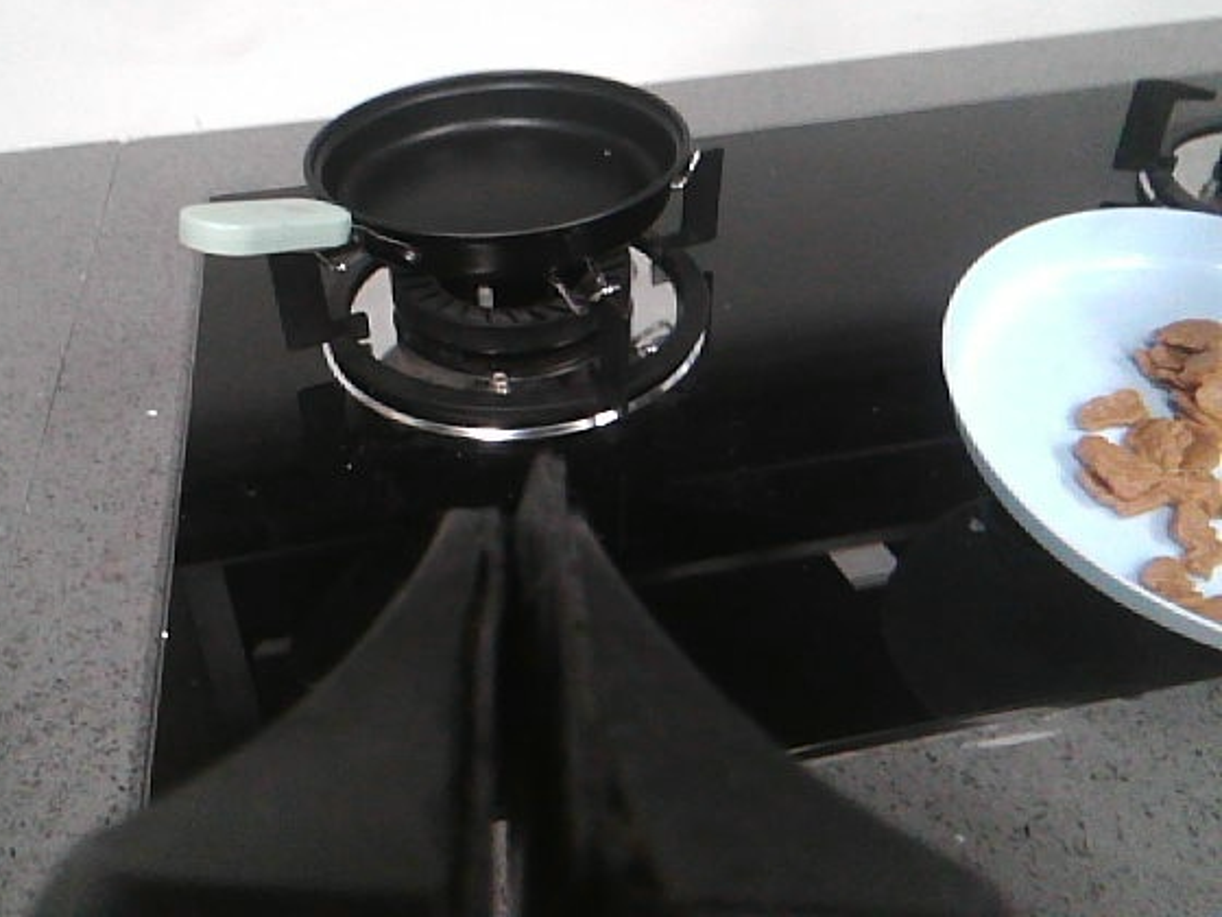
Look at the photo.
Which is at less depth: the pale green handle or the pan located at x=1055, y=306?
That's the pale green handle.
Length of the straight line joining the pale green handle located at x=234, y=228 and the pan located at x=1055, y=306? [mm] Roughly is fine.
About 294 millimeters apart.
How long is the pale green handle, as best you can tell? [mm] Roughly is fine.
around 61 millimeters
